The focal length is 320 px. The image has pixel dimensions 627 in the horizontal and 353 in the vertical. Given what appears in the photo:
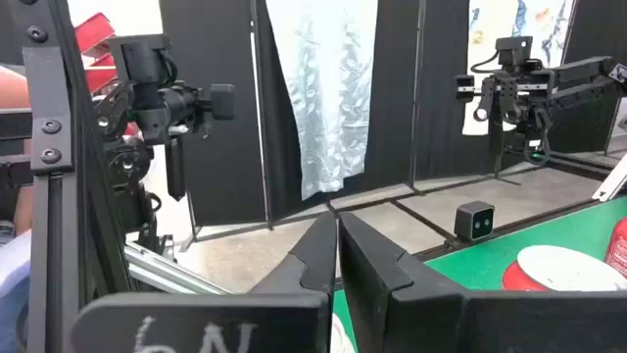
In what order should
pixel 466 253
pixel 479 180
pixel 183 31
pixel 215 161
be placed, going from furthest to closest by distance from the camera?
1. pixel 479 180
2. pixel 215 161
3. pixel 183 31
4. pixel 466 253

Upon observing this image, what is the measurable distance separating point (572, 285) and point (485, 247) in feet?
0.91

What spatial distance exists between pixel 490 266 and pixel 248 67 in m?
1.86

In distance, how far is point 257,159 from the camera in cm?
219.1

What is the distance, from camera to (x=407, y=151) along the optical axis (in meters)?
2.69

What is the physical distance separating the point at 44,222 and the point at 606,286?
1.021ft

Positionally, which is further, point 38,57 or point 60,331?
point 38,57

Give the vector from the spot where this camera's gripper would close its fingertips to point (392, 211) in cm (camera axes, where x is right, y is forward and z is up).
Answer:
(63.4, 243.3, -27.7)

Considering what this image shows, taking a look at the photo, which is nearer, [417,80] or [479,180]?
[417,80]

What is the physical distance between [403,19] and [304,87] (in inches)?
35.87

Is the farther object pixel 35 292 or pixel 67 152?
pixel 67 152

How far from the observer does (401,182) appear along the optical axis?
2.79 meters

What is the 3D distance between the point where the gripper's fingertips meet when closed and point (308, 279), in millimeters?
48

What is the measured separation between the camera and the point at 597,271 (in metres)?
0.19

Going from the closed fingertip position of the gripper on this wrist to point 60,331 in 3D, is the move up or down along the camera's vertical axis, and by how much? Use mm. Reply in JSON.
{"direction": "down", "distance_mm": 60}

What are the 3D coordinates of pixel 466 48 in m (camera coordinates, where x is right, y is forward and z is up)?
(1.241, 2.526, 1.003)

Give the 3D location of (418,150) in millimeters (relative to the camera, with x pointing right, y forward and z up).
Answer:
(920, 2732, 203)

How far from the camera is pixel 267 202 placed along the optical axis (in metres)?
2.31

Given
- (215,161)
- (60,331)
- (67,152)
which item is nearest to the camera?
(60,331)

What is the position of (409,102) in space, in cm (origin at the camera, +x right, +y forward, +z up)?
(78.5, 253.5, 57.1)

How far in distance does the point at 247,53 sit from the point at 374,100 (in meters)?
1.02

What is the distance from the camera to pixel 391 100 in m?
2.48

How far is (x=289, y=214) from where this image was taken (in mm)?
2449

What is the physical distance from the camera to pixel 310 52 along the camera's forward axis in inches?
80.92

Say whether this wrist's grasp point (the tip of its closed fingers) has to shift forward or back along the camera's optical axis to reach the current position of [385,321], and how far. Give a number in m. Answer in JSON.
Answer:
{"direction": "back", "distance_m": 0.049}

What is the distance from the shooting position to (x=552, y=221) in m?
0.50

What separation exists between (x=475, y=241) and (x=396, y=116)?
87.07 inches
